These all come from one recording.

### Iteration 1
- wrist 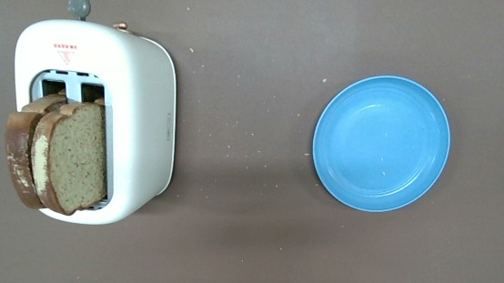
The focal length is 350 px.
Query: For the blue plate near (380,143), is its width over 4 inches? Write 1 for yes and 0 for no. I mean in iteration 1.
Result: 1

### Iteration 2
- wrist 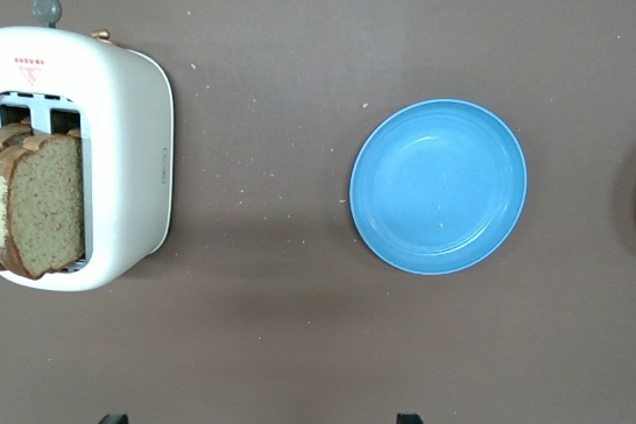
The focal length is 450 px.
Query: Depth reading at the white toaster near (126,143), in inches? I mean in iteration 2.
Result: The z-distance from the camera to the white toaster near (126,143) is 15.2 inches.
